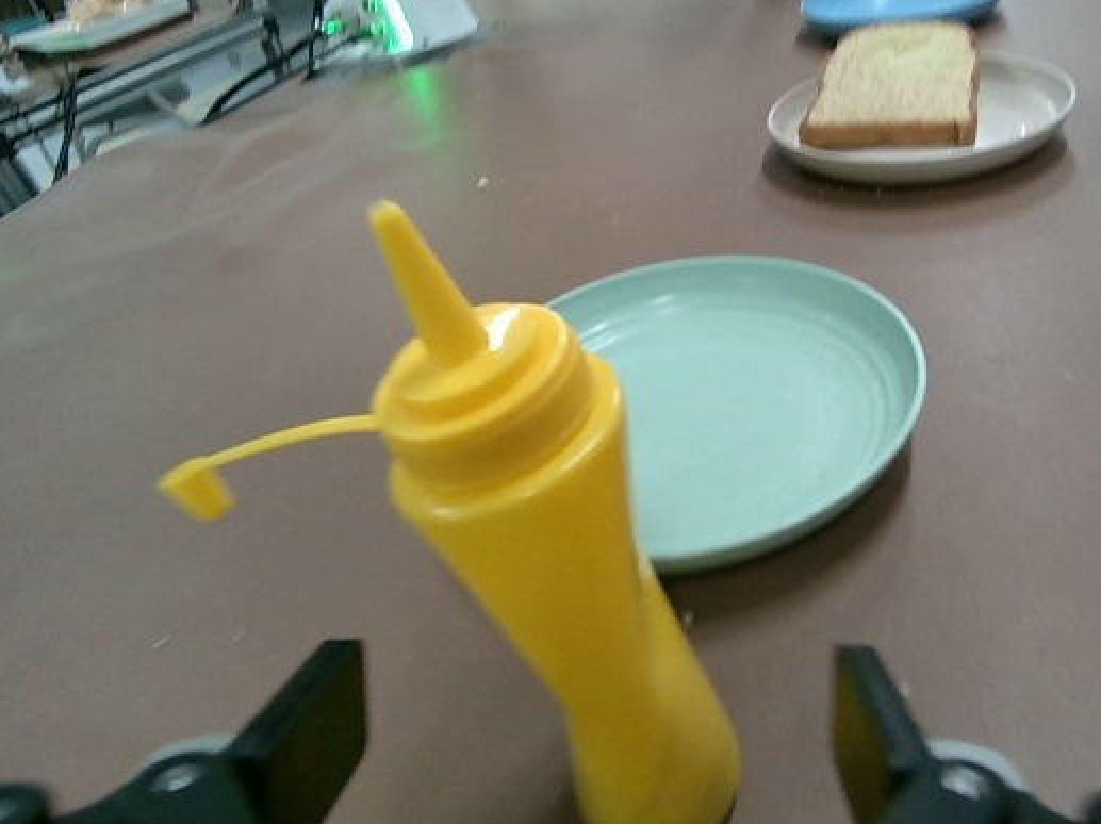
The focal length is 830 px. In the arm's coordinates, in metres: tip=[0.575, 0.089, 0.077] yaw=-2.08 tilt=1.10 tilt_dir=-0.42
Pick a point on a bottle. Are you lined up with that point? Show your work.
Bottle: pixel (537, 550)
Spot straight below the gripper: (607, 663)
Gap right in the image ≈ -0.005 m
Gap up in the image ≈ 0.001 m
Image right, in the arm's axes = (cos(yaw), sin(yaw)) = (cos(-2.08), sin(-2.08)) = (-0.487, -0.873)
Image up, in the arm's axes = (-sin(yaw), cos(yaw)) = (0.873, -0.487)
Move = gap right * image right + gap up * image up = -0.005 * (-0.487, -0.873) + 0.001 * (0.873, -0.487) = (0.003, 0.004) m
New position = tip + move = (0.575, 0.089) + (0.003, 0.004) = (0.578, 0.093) m
Length of the move = sqrt(0.003^2 + 0.004^2) = 0.005 m
Lined up (within 0.02 m)? 0.005 < 0.02, so yes
